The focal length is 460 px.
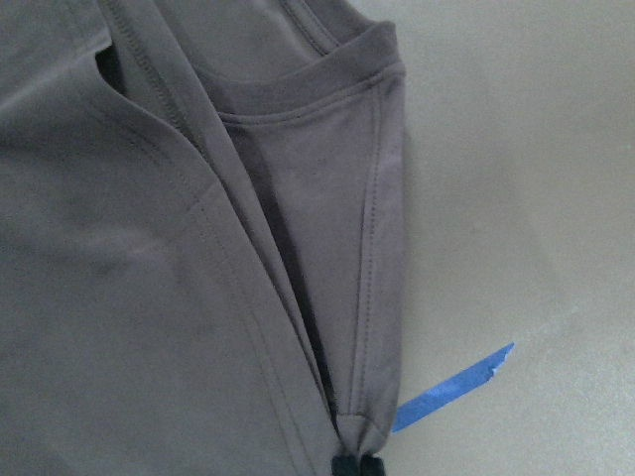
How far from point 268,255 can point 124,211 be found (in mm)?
74

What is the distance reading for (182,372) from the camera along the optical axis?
213 mm

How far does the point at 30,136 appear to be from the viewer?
21.7 cm

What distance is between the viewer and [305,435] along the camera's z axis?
0.633 ft

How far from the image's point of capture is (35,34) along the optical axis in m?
0.219

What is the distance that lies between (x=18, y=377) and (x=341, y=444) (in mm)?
162

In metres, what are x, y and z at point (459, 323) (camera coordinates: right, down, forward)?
(0.066, 0.041, 0.213)

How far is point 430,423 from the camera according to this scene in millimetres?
215

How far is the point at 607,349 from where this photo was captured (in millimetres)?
209

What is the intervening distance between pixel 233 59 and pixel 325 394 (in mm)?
159

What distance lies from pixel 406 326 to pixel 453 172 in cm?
7.5

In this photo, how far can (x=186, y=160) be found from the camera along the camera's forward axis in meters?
0.213

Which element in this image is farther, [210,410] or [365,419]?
[210,410]

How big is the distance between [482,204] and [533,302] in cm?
5.1

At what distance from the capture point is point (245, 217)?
0.698ft

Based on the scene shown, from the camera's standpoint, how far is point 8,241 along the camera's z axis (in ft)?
0.720

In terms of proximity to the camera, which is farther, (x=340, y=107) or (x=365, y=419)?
(x=340, y=107)

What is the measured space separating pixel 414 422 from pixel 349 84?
0.160m

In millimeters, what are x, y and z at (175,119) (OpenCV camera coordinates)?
(-68, -55, 216)

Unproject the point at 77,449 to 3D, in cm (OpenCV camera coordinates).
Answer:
(-11.5, 10.2, 21.8)

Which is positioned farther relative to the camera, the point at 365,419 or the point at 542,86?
the point at 542,86
